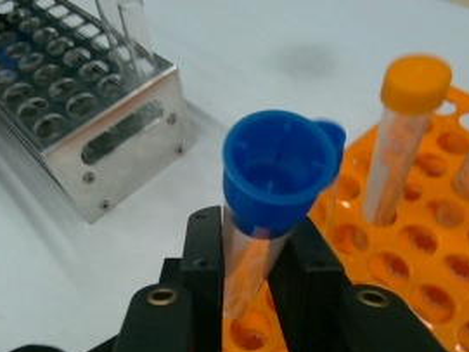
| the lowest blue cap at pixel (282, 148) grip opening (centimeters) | 1.9 |
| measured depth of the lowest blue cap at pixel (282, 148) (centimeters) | 6.9 |
